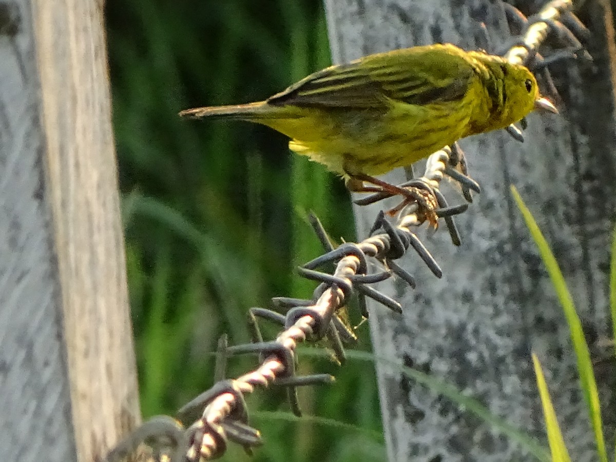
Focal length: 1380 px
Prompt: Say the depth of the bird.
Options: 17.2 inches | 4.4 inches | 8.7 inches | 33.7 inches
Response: 17.2 inches

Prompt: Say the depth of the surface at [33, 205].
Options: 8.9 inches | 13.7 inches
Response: 8.9 inches

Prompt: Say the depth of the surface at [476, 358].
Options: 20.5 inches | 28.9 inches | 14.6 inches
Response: 14.6 inches

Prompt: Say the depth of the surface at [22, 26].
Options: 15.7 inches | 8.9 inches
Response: 8.9 inches

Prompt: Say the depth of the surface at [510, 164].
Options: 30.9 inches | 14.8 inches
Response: 14.8 inches

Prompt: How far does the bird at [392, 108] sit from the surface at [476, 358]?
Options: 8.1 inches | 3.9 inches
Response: 3.9 inches

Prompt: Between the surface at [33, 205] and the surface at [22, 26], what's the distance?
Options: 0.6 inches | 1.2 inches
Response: 1.2 inches

